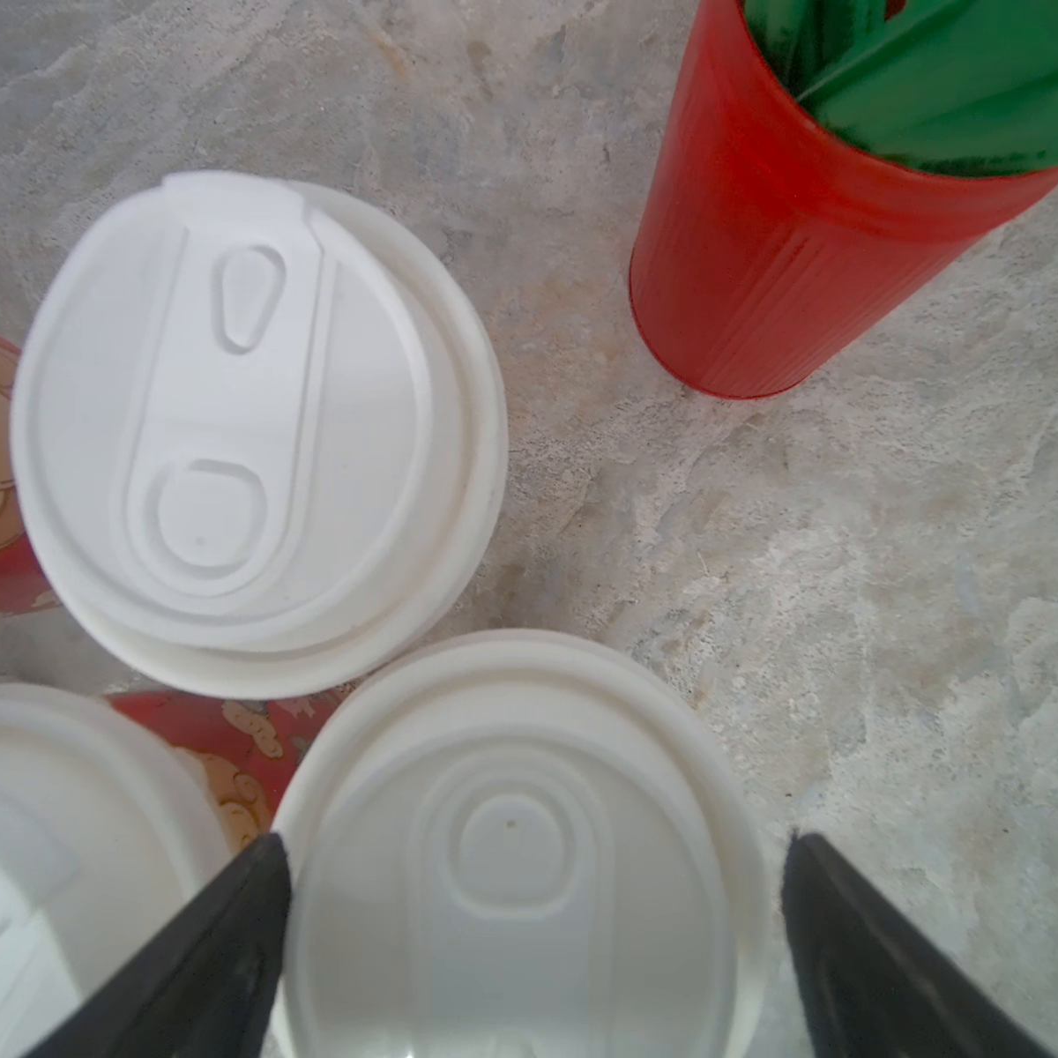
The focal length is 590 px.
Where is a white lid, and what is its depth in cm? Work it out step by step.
Pixel: (532, 890)
Edges: (287, 845), (756, 845)
Span in pixels = 756 − 287 = 469 px
Physical span ≈ 7.4 cm
Distance from the camera = focal length × physical span ÷ span in pixels = 590 × 7.4 ÷ 469 = 9.3 cm
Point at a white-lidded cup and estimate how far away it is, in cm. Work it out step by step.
Pixel: (262, 398)
Edges: (14, 402), (503, 476)
Span in pixels = √((503 − 14)² + (476 − 402)²) = 495 px
Physical span ≈ 8.4 cm
Distance from the camera = focal length × physical span ÷ span in pixels = 590 × 8.4 ÷ 495 = 10.0 cm
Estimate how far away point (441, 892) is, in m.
0.087
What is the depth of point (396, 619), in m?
0.104
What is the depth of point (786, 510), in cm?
27.8
